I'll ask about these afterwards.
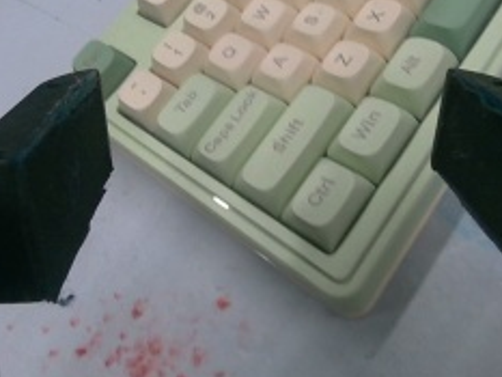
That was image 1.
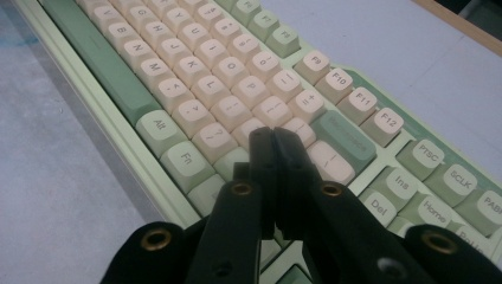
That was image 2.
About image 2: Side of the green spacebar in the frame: left.
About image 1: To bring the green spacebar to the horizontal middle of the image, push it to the left.
